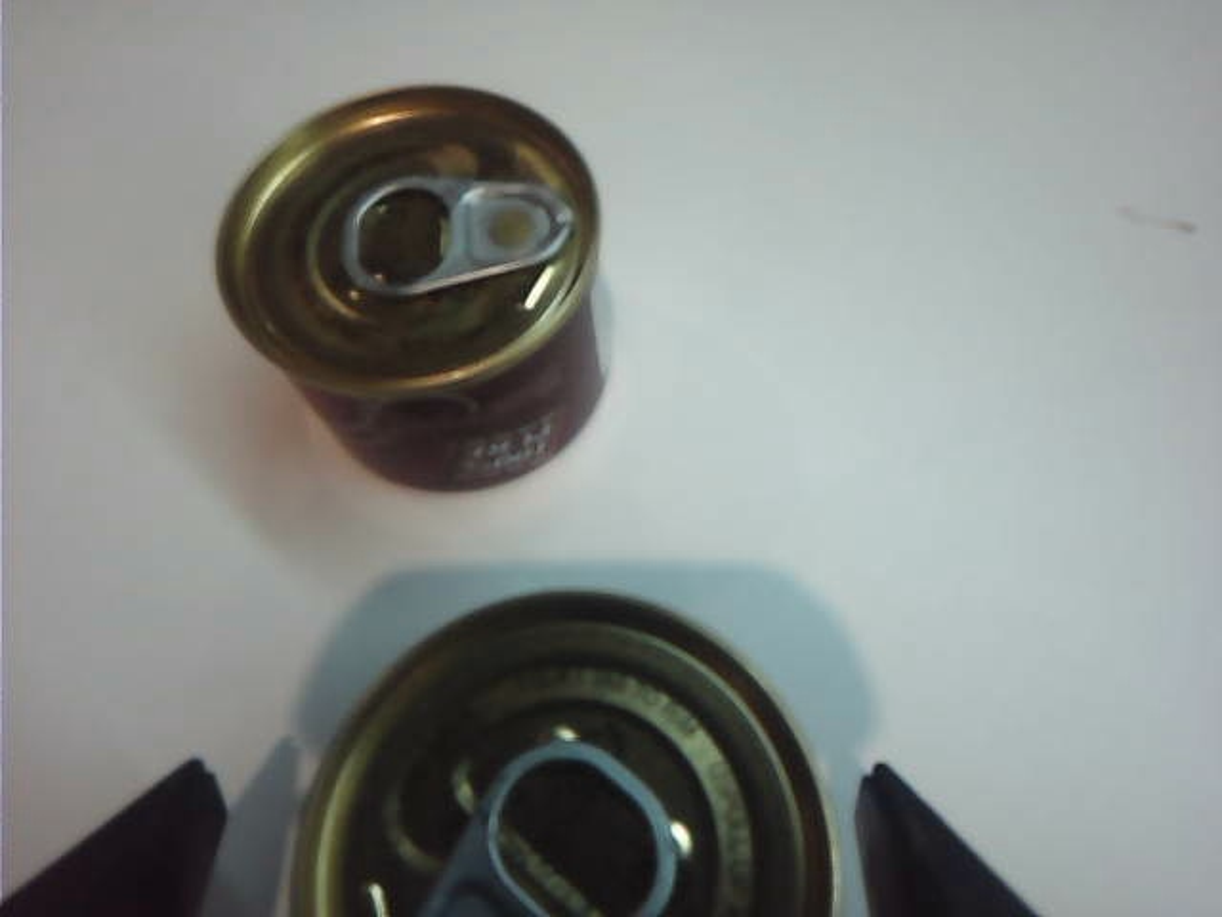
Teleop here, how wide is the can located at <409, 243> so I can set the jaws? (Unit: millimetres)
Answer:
53 millimetres
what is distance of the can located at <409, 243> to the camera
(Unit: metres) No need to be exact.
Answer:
Looks like 0.13 metres.
